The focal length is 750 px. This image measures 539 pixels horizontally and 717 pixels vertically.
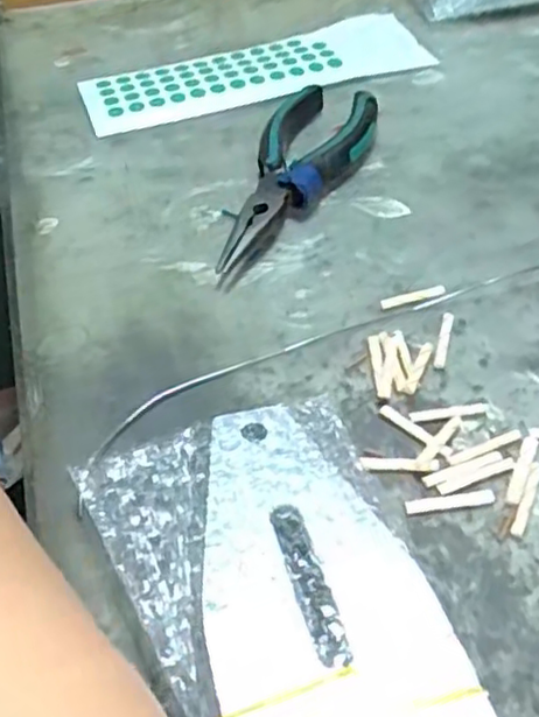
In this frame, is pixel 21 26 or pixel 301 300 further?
pixel 21 26

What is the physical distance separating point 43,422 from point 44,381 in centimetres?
2.0

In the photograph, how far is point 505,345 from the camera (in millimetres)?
319

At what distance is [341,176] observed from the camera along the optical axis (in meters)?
0.392

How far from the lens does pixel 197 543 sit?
238 mm

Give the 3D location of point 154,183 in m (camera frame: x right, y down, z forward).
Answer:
(-0.061, -0.093, 0.394)

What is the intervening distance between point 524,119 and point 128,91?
23.4 centimetres

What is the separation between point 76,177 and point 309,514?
24.2cm

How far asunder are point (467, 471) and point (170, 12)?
0.408 meters

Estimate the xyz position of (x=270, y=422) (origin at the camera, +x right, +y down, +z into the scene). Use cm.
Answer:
(0.0, 2.3, 27.4)

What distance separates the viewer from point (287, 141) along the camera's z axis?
1.350 feet

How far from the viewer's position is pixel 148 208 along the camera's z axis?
1.251 feet

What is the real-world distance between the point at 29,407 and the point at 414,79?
12.49 inches

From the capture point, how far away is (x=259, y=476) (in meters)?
0.256

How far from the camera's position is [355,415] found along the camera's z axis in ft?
0.965

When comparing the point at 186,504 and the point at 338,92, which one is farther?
the point at 338,92

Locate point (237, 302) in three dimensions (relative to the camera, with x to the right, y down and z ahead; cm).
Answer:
(-1.4, -2.5, 33.6)

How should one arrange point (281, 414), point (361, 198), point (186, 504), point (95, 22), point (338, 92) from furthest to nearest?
point (95, 22) > point (338, 92) > point (361, 198) > point (281, 414) > point (186, 504)

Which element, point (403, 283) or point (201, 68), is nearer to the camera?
point (403, 283)

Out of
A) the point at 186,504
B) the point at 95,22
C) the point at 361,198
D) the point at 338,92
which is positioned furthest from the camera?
the point at 95,22

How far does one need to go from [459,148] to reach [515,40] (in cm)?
13.8

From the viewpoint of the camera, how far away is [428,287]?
339 millimetres

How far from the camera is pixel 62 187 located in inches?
15.50
